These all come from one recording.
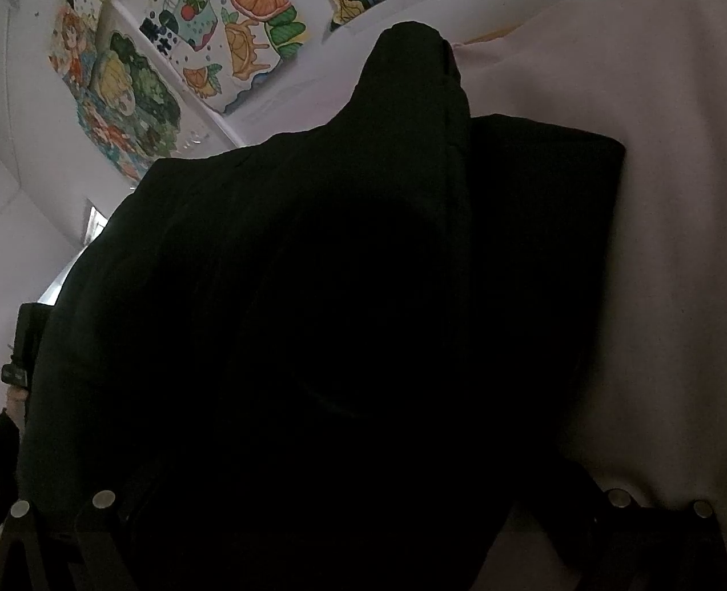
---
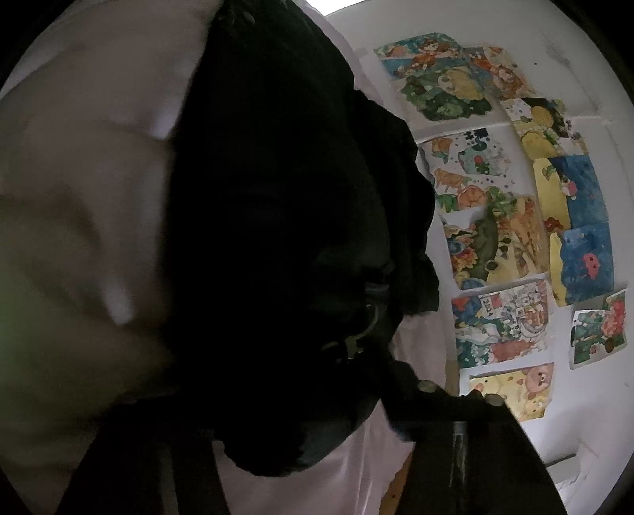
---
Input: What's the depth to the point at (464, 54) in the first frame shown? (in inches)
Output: 9.5
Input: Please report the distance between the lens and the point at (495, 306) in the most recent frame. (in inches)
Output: 24.8
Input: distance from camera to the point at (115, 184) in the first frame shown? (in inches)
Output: 34.8
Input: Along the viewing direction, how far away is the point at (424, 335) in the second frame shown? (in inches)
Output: 16.9
